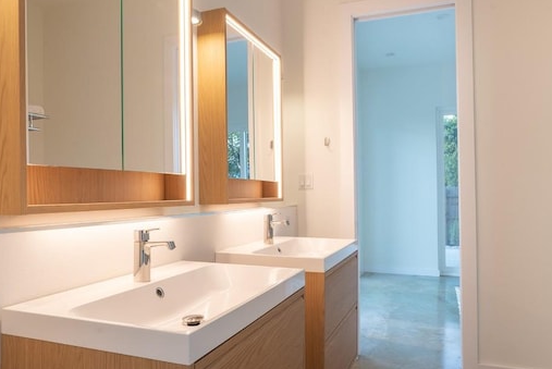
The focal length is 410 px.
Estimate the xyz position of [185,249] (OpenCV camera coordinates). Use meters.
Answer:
(-0.35, 0.25, 1.59)

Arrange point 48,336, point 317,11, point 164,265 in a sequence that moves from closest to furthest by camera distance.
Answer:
point 48,336 < point 164,265 < point 317,11

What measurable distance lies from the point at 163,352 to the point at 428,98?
16.0 ft

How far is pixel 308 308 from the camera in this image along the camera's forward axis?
171 centimetres

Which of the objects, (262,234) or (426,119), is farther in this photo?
(426,119)

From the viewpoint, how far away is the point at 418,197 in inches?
196

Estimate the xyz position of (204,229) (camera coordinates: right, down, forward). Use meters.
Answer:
(-0.30, 0.19, 1.71)

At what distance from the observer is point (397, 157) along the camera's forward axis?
5.07 metres

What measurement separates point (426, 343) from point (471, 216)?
3.33 ft

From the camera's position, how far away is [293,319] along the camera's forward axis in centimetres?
129

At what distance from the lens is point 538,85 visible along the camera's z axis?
7.28 feet

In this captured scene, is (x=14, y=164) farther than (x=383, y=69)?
No

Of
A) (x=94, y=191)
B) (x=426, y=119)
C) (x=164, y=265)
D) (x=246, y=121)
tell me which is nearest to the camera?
(x=94, y=191)

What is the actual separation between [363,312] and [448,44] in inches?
114

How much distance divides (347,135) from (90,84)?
172 centimetres

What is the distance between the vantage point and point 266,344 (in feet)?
3.61

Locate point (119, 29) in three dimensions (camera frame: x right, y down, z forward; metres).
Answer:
(-0.51, -0.51, 1.34)

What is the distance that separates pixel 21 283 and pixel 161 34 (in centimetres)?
100

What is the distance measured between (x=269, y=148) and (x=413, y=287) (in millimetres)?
2771

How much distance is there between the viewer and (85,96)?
1.20 metres

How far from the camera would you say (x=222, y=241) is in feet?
6.08

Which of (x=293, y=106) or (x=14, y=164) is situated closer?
(x=14, y=164)

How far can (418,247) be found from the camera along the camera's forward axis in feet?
16.3
